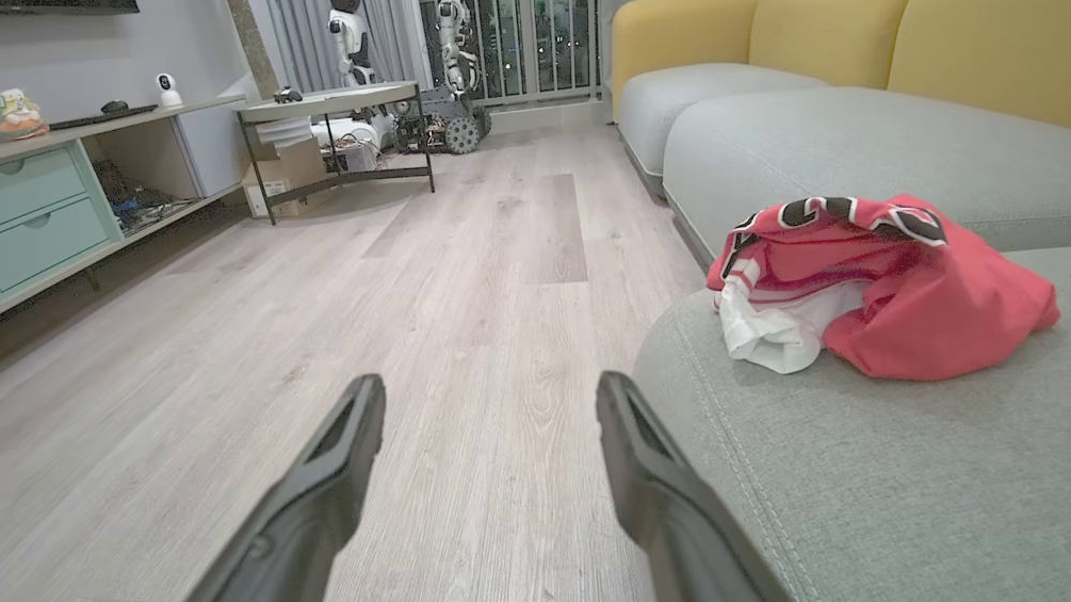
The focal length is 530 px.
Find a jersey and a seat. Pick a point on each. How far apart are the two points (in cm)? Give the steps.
Jersey: at (871, 277), depth ≈ 36.2 cm
Seat: at (924, 495), depth ≈ 27.1 cm
Offset across the image ≈ 12.3 cm
Depth offset = 36.2 - 27.1 = 9.1 cm
Distance = √(offset across the image² + depth offset²) = √(12.3² + 9.1²) = 15.3 cm
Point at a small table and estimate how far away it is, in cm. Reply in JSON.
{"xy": [327, 103], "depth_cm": 219.3}
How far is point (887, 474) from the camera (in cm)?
28.9
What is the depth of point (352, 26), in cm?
303.4
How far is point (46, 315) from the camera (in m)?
1.72
